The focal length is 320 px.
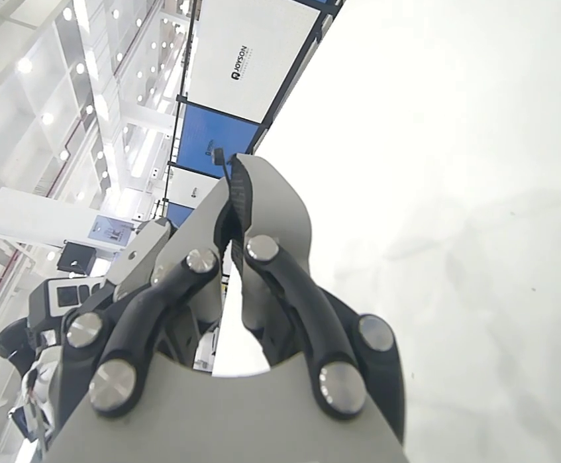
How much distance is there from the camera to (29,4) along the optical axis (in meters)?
3.52

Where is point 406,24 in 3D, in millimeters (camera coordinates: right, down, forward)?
(106, -175, 243)

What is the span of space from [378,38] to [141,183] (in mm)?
6979

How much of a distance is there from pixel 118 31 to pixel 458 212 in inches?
304.17

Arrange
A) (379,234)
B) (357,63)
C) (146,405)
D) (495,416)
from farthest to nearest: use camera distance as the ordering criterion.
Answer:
(357,63), (379,234), (495,416), (146,405)

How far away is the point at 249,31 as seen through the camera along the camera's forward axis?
7.065 ft

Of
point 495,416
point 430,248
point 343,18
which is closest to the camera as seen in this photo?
point 495,416

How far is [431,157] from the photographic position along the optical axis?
197mm

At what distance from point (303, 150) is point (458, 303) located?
0.951ft

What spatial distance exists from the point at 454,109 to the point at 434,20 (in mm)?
85

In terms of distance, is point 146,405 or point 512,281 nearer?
point 146,405

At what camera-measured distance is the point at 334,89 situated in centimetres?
35.3

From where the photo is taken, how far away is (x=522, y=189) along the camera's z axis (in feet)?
0.48

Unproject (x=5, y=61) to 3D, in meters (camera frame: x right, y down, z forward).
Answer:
(-3.907, -2.408, 3.383)

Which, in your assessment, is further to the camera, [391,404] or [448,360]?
[448,360]

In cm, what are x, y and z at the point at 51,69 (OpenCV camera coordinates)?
(-399.9, -282.3, 432.2)

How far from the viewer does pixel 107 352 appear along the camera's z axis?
0.07m

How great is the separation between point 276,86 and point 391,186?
274.4 cm

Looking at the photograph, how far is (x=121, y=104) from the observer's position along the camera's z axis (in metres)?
5.97

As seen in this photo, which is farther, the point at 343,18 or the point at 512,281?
the point at 343,18

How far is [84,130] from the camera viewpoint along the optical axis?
574.3 centimetres

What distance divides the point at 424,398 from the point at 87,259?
5.64 m

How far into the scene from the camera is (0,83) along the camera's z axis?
3.42m
